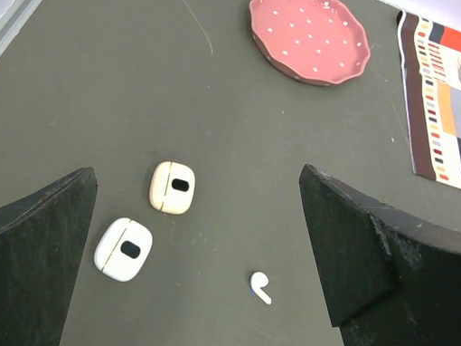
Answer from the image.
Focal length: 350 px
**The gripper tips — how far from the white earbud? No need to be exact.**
0.25 m.

